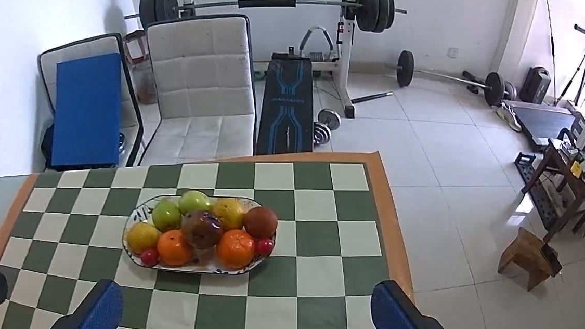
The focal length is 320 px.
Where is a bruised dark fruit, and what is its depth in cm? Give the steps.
Position in the image: (203, 230)
Edge pixels: (192, 211), (212, 246)
Apparent size = √((212 - 192)² + (246 - 211)²) = 40 px
Real size ≈ 6.3 cm
Distance = focal length · real size / apparent size = 320 · 6.3 / 40 = 50.4 cm
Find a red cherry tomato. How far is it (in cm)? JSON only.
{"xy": [263, 244], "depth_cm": 51.2}
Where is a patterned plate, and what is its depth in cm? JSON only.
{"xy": [200, 265], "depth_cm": 53.3}
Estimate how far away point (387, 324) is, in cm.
9.7
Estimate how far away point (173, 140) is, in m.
1.24
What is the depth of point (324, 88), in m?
2.20
